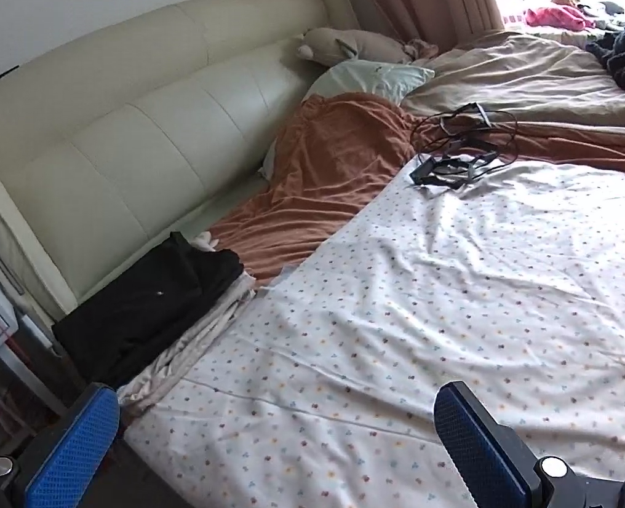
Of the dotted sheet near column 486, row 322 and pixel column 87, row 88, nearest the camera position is the dotted sheet near column 486, row 322.
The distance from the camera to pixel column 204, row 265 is 596mm.
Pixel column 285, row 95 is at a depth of 1230mm.
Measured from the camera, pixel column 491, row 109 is 909mm away.
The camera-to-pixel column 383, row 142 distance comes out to 937mm.
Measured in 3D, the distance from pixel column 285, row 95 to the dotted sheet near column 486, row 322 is 1061mm.
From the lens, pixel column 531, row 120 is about 818mm away.
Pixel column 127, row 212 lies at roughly 840mm from the camera.
